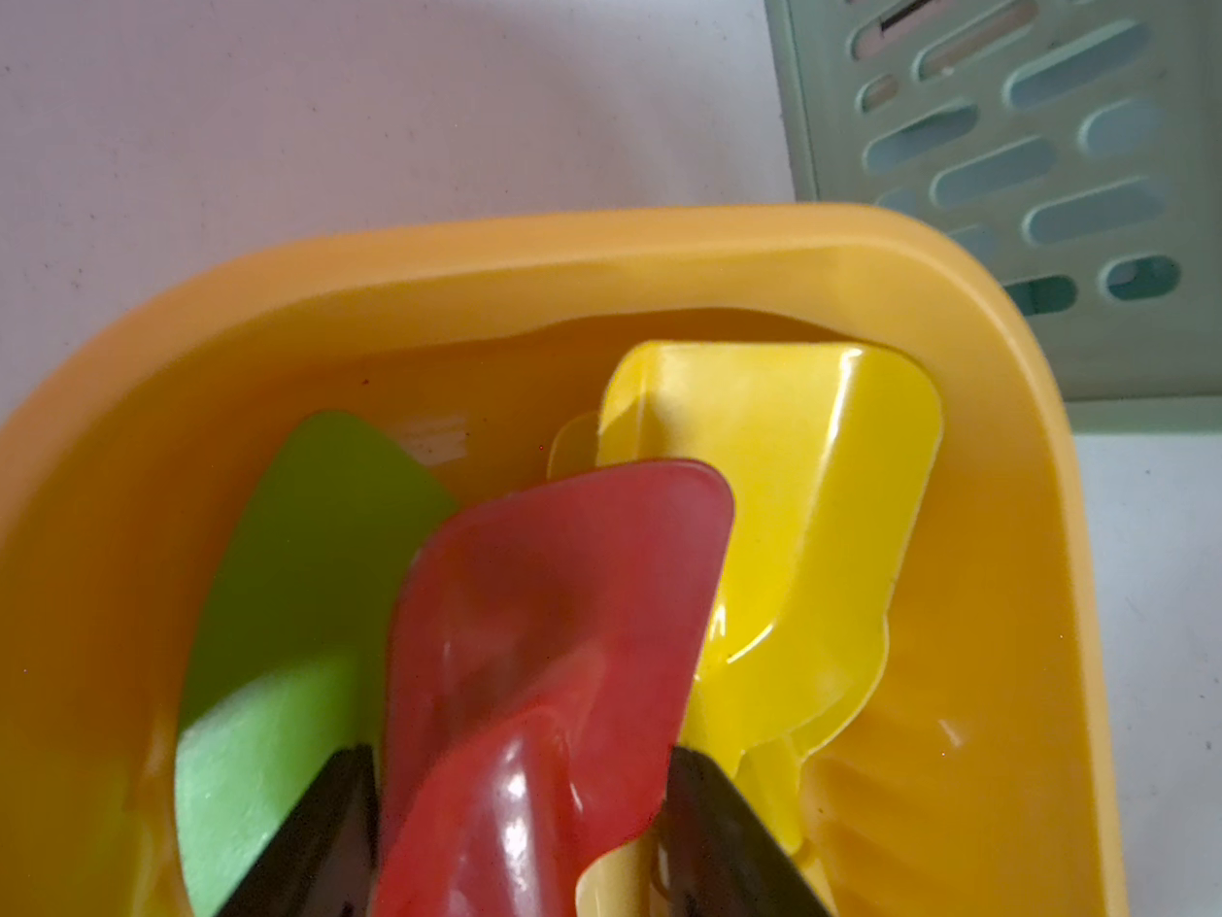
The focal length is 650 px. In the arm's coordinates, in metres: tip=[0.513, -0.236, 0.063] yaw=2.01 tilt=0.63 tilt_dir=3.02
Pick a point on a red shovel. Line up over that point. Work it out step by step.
Red shovel: pixel (554, 607)
Spot straight below the gripper: (515, 790)
Offset right in the image ≈ 0.004 m
Offset up in the image ≈ 0.026 m
Image right, in the arm's axes = (cos(yaw), sin(yaw)) = (cos(2.01), sin(2.01)) = (-0.425, 0.905)
Image up, in the arm's axes = (-sin(yaw), cos(yaw)) = (-0.905, -0.425)
Move = offset right × image right + offset up × image up = 0.004 × (-0.425, 0.905) + 0.026 × (-0.905, -0.425) = (-0.025, -0.007) m
Target = tip + move = (0.513, -0.236) + (-0.025, -0.007) = (0.488, -0.243) m
Length of the move = √((-0.025)² + (-0.007)²) = 0.026 m
Lined up to begin with (within 0.02 m)? 0.026 ≥ 0.02, so no
